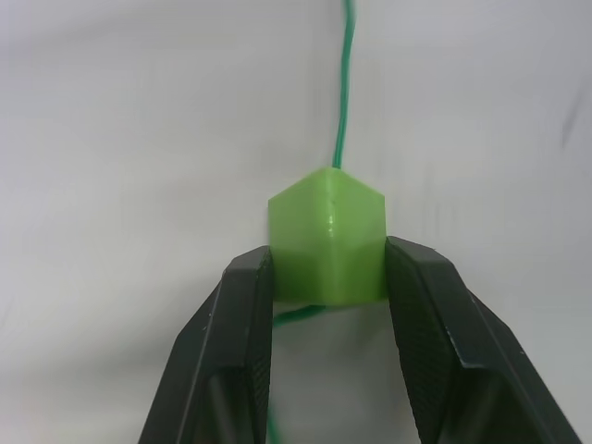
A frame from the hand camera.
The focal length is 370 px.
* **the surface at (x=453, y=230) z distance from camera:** 10.9 centimetres
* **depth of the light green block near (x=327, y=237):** 8.4 centimetres
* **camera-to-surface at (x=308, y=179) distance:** 9.2 centimetres
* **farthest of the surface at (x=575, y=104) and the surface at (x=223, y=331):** the surface at (x=575, y=104)
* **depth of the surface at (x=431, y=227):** 11.0 centimetres
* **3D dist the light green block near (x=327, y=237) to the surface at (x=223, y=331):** 3.2 centimetres
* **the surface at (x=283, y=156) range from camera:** 11.8 centimetres
